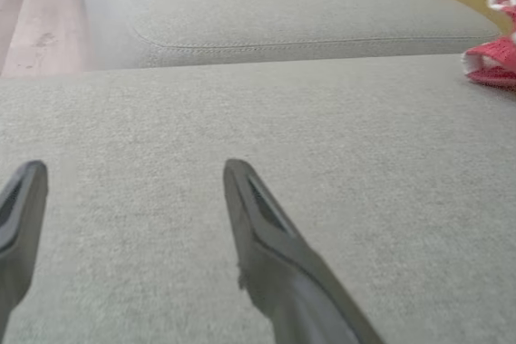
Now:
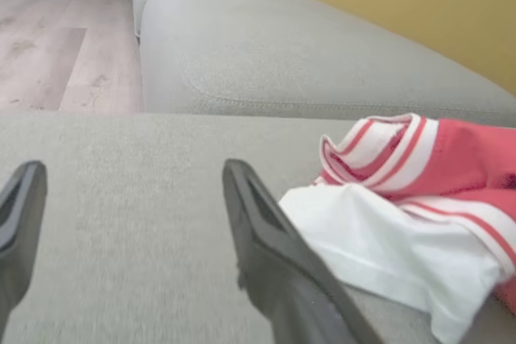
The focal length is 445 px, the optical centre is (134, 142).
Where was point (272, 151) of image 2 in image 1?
[235, 105]
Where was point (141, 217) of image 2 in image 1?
[66, 221]
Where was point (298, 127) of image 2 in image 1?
[264, 73]
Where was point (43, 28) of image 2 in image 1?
out of view
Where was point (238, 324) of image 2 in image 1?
out of view
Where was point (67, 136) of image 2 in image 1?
out of view
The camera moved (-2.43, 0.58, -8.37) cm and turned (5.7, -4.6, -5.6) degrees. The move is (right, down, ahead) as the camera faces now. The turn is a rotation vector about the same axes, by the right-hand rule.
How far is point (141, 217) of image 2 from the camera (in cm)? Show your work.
Same point in image 1: (66, 221)
Lens distortion: small
Corrected for the turn = (66, 221) rotated by (-5.7, 4.6, 5.6) degrees = (91, 261)
Parallax in x = 91 − 141 = -50 px
Pixels from centre = 91 − 134 = -43 px
Depth = (focal length × move right − pixels from centre × move ahead) ÷ parallax = (445 × (-2.43) − (-43) × (-8.37)) ÷ (-50) = (-1081.35 − 359.91) ÷ (-50) = -1441.26 ÷ (-50) = 28.8 cm
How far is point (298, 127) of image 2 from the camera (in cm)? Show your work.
Same point in image 1: (264, 73)
Lens distortion: small
Corrected for the turn = (264, 73) rotated by (-5.7, 4.6, 5.6) degrees = (307, 131)
Parallax in x = 307 − 298 = 9 px, too small to triangulate
Depth ≈ 43.4 cm
